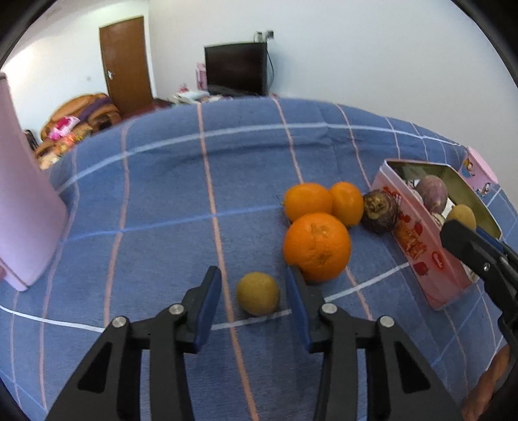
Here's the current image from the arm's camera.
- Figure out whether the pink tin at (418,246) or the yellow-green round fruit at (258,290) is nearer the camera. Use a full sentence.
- Looking at the yellow-green round fruit at (258,290) and the pink tin at (418,246), the camera sits closer to the yellow-green round fruit.
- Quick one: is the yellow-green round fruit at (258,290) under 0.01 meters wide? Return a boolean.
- False
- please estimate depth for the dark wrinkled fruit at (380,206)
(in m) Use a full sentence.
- The dark wrinkled fruit at (380,206) is at a depth of 0.145 meters.
